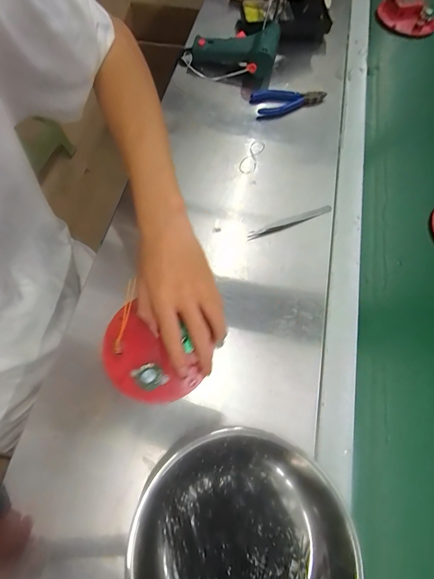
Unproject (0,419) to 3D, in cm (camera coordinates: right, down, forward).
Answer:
(-27.7, 16.6, 35.7)

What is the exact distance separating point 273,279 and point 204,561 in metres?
0.314

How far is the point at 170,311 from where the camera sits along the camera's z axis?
29.9 centimetres

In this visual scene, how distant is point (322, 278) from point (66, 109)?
0.354 meters

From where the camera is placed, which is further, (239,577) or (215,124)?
(215,124)

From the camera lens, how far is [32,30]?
236 millimetres

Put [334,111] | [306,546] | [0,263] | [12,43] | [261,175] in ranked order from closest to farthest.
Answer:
[12,43] < [306,546] < [0,263] < [261,175] < [334,111]

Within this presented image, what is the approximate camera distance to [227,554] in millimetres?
259

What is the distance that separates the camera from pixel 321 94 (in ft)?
1.660

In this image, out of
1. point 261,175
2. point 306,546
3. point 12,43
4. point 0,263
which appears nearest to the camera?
point 12,43

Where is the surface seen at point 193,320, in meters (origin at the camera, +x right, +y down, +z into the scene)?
(-0.025, 0.032, 0.303)

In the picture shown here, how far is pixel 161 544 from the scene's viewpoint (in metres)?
0.266

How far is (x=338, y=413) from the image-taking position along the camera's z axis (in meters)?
0.331

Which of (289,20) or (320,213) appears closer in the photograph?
(320,213)

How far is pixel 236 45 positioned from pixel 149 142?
0.343m

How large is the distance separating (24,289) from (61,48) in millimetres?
266

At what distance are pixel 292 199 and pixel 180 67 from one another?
1.114ft

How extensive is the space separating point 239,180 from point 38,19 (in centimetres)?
27.6

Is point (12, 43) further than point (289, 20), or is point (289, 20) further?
point (289, 20)

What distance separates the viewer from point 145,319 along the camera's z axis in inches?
12.81

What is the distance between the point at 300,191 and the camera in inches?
17.23

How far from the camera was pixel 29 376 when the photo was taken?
370 millimetres

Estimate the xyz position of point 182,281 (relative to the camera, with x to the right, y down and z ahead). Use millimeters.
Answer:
(-36, -8, 299)
